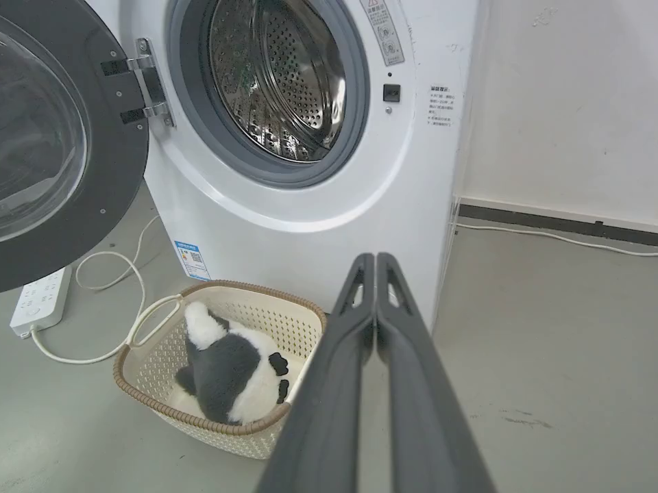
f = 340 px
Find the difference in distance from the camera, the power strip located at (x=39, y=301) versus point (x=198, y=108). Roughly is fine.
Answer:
265 mm.
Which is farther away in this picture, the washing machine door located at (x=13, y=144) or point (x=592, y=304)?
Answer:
Point (x=592, y=304).
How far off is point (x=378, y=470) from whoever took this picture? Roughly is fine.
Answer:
504 mm.
